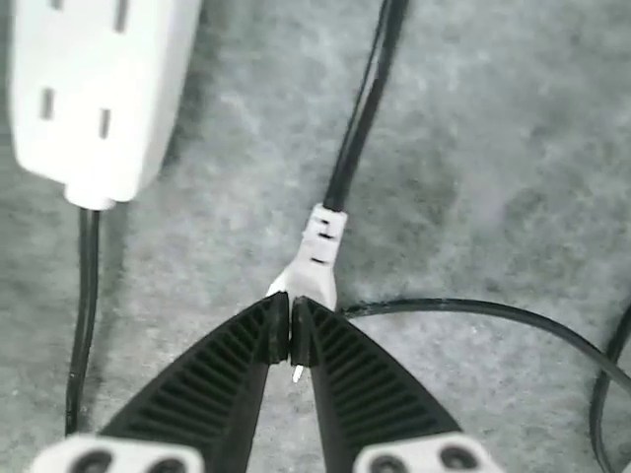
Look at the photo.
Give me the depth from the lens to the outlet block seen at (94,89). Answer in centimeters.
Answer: 9.7 centimeters
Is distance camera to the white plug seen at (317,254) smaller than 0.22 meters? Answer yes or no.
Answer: Yes
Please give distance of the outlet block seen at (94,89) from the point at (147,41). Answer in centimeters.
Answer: 1.6 centimeters
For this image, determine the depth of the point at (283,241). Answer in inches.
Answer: 5.3 inches
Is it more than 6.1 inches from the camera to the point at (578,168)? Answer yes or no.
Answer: No
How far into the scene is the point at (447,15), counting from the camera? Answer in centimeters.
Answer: 10.5 centimeters
